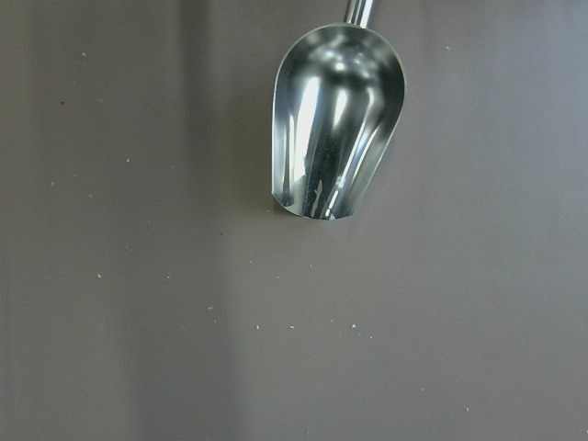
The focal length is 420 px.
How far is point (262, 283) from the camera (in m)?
0.356
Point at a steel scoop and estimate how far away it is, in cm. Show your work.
Pixel: (340, 80)
Endpoints: (336, 218), (340, 23)
Size in the image = sqrt((340 - 336)**2 + (218 - 23)**2) = 195 px
Physical size ~ 14.4 cm
Depth = focal length * physical size / size in the image = 420 * 14.4 / 195 = 31.0 cm
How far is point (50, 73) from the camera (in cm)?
34.6
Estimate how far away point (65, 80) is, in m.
0.347
